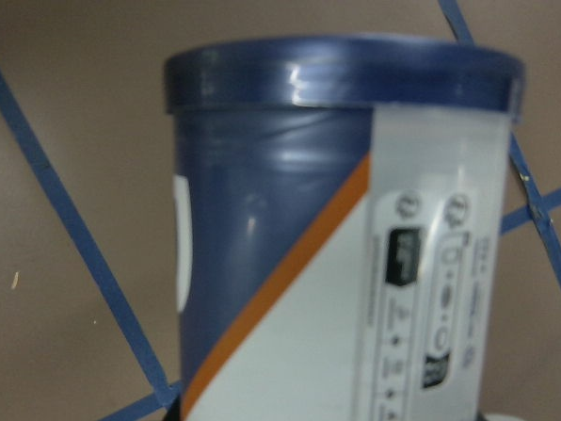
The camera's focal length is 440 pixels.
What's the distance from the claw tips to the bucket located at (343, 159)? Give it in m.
0.111 m

